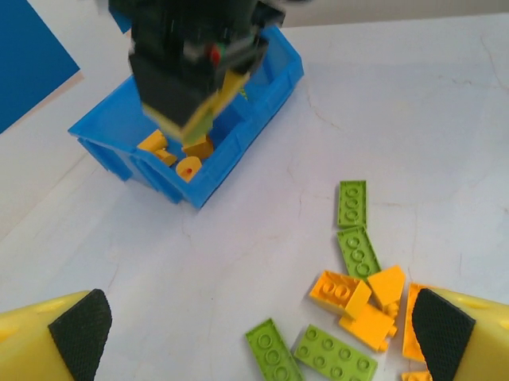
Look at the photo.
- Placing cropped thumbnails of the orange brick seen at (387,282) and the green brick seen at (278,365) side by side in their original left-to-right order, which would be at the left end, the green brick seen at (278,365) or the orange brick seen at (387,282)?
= the green brick
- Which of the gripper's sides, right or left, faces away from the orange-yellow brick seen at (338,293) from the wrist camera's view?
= left
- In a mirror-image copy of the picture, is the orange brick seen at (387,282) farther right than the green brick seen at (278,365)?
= no
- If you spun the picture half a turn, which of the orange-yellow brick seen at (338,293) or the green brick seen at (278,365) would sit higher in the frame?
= the green brick
